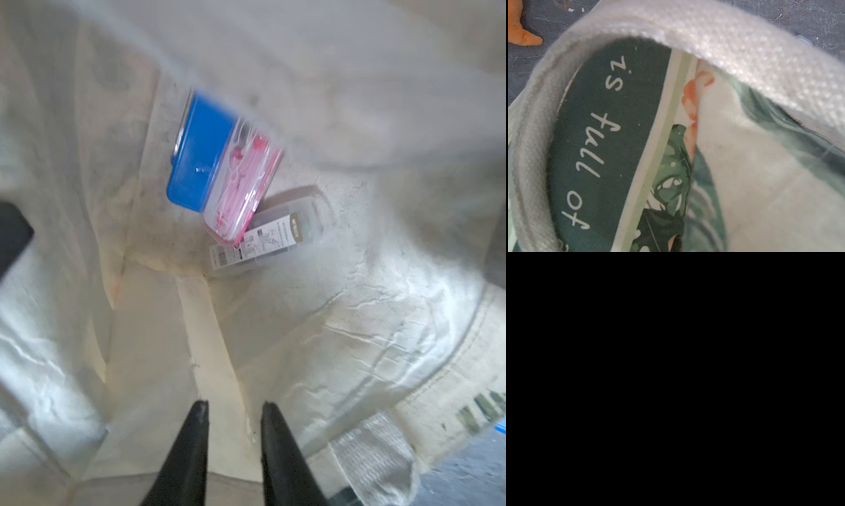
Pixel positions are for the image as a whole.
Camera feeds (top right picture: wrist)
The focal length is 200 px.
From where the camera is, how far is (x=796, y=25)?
40.7 cm

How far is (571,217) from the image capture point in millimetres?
124

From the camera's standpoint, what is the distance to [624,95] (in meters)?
0.108

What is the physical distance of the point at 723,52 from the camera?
0.186 feet

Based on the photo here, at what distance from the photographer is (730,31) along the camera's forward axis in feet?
0.183

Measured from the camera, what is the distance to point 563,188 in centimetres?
12.6

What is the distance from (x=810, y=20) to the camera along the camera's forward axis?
0.422 meters

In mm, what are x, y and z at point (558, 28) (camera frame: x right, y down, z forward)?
(-148, -114, 271)

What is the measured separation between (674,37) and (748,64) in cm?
2.2

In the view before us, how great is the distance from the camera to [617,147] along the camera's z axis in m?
0.113

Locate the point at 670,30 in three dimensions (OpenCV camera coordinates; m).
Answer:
(-0.001, -0.026, 0.060)

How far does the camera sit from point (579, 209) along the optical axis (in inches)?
4.80

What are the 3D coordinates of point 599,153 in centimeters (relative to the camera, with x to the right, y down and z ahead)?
(-4.3, 1.5, 11.8)
